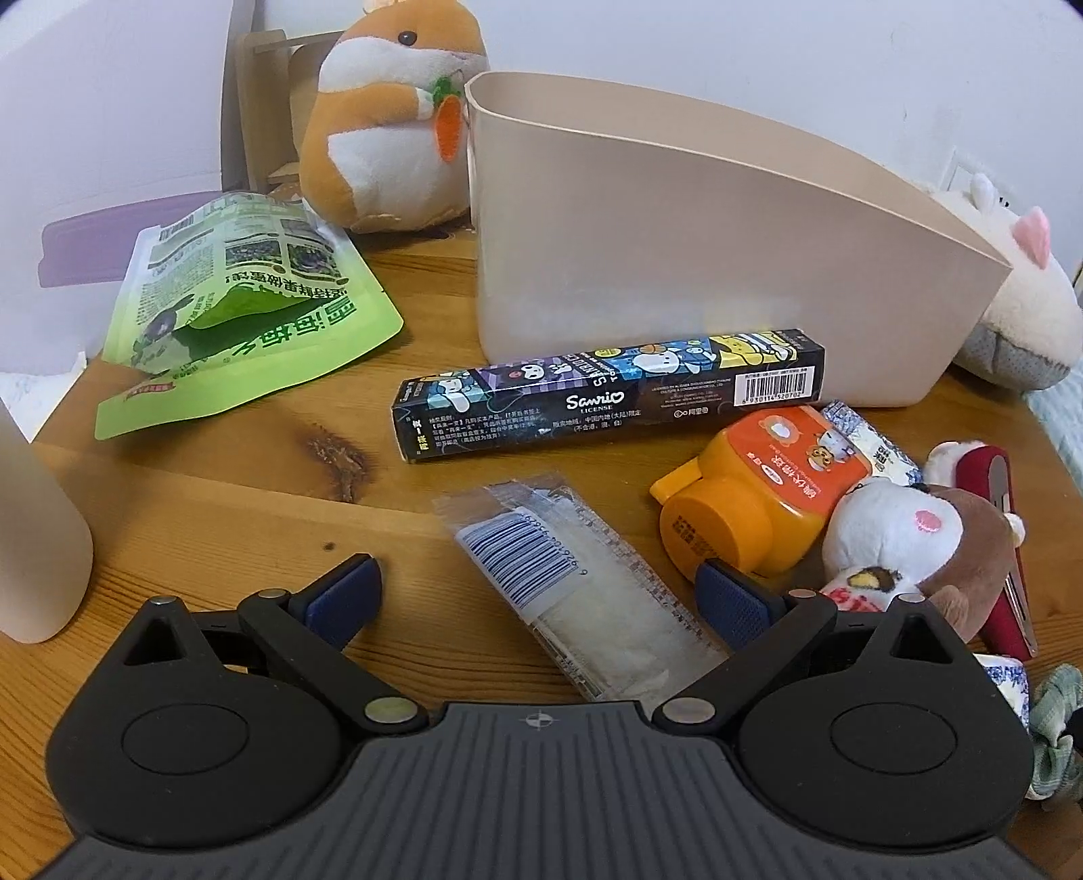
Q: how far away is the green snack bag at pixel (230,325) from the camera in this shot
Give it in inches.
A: 9 inches
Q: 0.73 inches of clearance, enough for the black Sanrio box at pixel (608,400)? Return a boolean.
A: false
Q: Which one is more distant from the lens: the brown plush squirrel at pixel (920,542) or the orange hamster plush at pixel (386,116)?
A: the orange hamster plush
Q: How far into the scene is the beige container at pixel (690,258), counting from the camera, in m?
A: 0.16 meters
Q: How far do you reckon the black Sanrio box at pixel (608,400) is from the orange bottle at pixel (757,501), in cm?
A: 6 centimeters
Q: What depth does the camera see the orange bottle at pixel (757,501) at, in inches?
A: 6 inches
